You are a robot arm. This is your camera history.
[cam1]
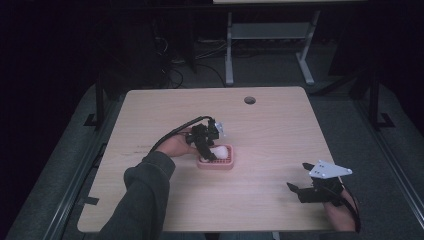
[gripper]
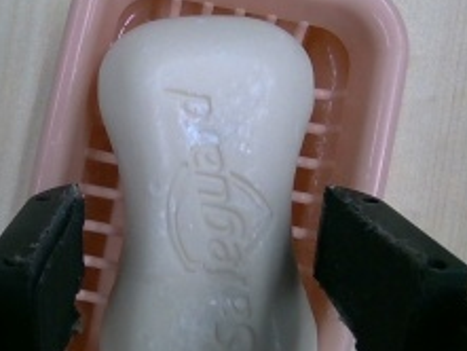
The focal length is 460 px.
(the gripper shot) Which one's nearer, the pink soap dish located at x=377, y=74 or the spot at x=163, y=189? the spot at x=163, y=189
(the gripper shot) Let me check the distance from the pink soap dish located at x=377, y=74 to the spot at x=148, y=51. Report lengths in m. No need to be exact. roughly 0.06 metres
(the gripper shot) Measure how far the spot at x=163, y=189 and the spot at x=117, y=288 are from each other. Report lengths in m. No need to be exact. roughly 0.02 metres
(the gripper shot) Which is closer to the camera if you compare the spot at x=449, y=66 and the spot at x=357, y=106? the spot at x=357, y=106
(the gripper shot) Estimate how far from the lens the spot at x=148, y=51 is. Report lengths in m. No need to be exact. roughly 0.10 metres
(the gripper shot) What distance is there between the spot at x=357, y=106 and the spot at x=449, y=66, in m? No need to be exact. roughly 0.05 metres
